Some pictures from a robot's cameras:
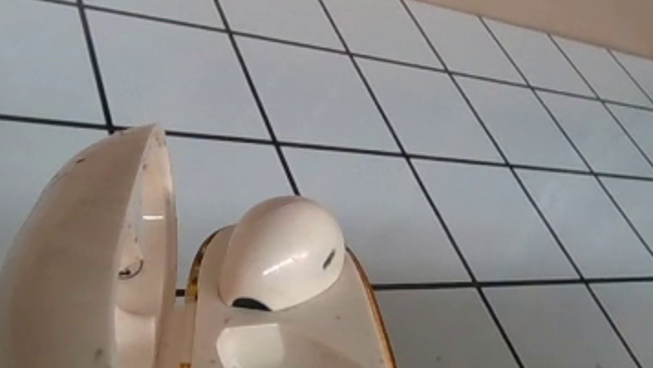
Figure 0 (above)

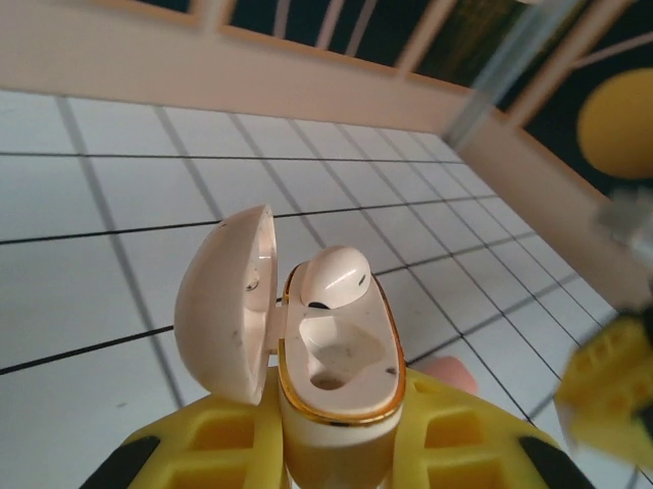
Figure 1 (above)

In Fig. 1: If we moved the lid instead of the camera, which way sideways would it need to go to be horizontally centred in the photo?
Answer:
right
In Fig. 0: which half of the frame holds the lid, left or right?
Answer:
left
